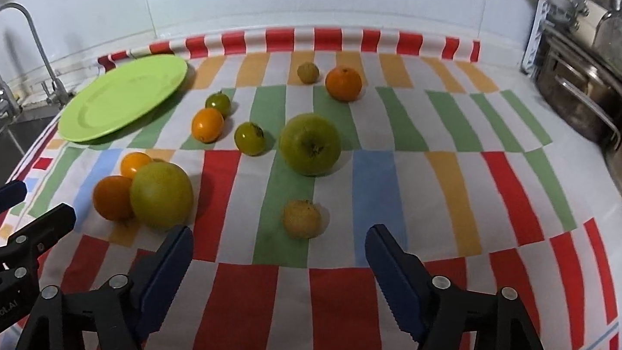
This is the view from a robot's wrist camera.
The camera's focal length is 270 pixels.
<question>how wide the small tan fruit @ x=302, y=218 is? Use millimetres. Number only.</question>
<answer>27</answer>
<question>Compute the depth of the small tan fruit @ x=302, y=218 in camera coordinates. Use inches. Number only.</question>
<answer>6.6</answer>
